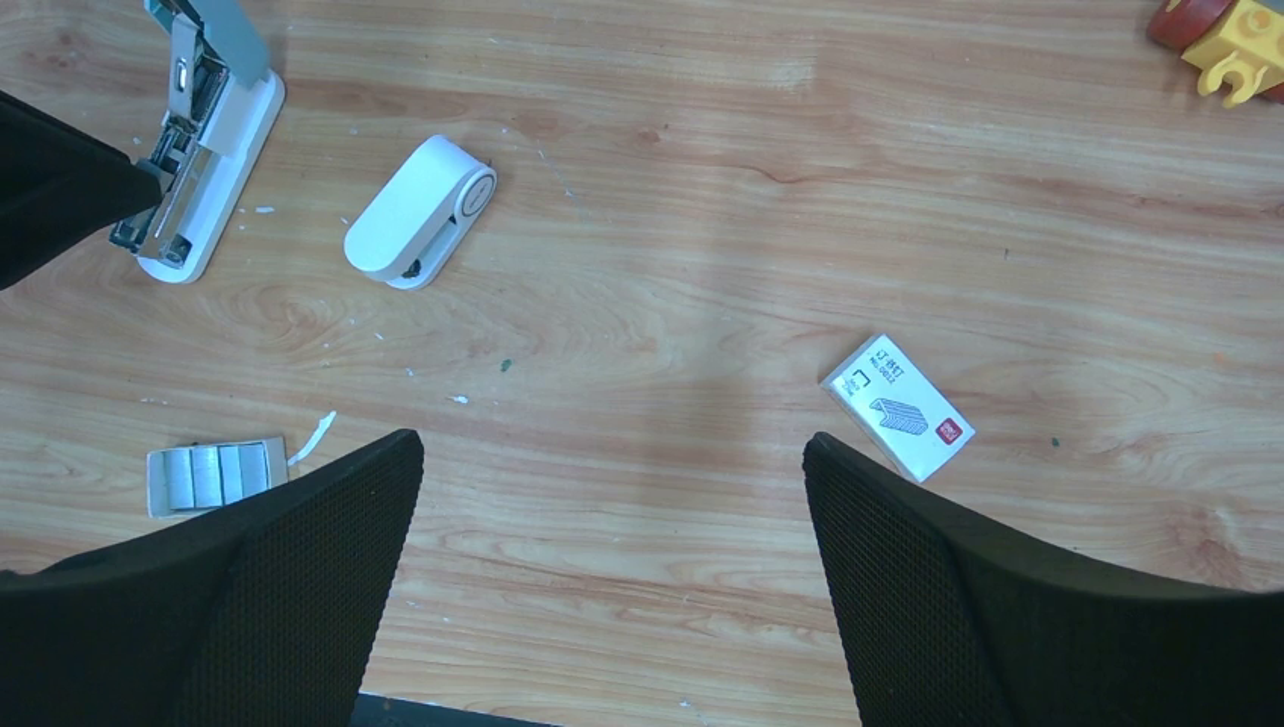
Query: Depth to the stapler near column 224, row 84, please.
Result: Approximately 0.262 meters
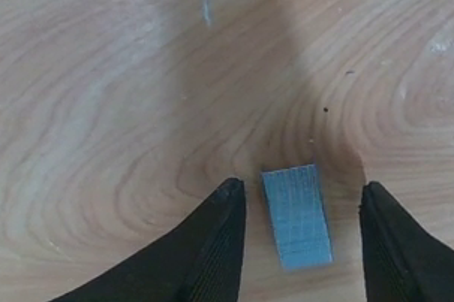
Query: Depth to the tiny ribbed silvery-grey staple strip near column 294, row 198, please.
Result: Approximately 0.151 meters
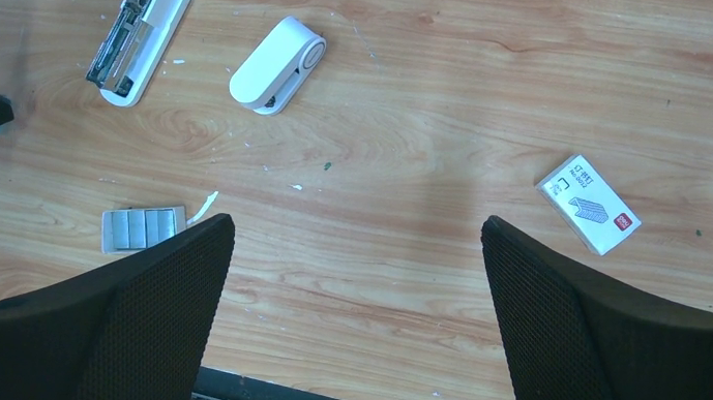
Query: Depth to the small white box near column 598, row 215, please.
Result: Approximately 0.261 meters
